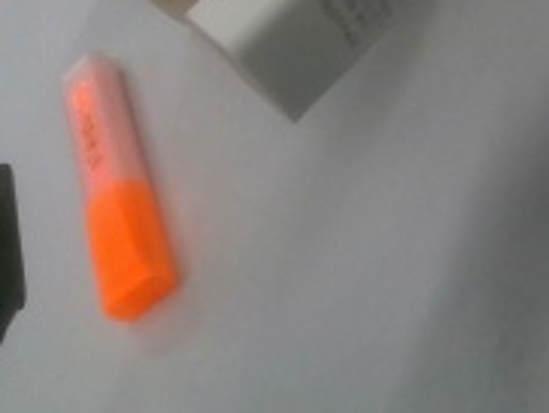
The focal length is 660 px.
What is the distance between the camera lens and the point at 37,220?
258mm

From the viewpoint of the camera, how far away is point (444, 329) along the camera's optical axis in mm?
146

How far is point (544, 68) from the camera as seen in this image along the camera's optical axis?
0.16 metres

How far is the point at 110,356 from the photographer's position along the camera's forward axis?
0.20 metres

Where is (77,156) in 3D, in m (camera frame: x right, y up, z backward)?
(-0.073, 0.019, -0.238)

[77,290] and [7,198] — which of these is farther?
[77,290]

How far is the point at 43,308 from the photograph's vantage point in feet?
0.76

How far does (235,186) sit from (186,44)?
76 millimetres

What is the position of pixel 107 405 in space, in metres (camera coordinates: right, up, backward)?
(-0.049, -0.058, -0.195)

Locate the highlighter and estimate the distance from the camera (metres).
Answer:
(122,201), 0.208 metres

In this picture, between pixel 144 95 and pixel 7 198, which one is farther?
pixel 144 95

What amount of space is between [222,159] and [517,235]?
9.6 centimetres

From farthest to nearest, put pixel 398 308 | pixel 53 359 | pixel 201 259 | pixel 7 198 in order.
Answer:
1. pixel 53 359
2. pixel 201 259
3. pixel 398 308
4. pixel 7 198

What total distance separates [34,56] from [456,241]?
25.0 cm

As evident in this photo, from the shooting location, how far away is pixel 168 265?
0.20m

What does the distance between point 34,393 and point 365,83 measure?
145mm

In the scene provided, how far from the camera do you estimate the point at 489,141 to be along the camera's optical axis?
157mm

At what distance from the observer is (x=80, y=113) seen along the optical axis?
0.24m
